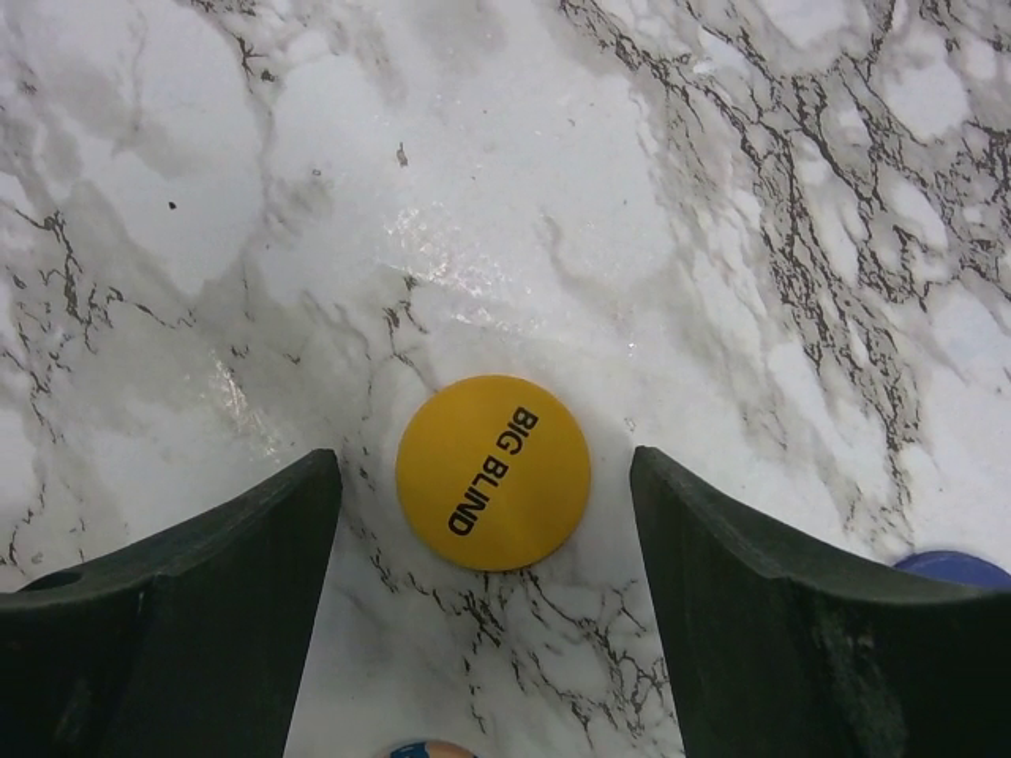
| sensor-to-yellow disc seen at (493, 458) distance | 6.0 inches |
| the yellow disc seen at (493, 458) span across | 1.9 inches |
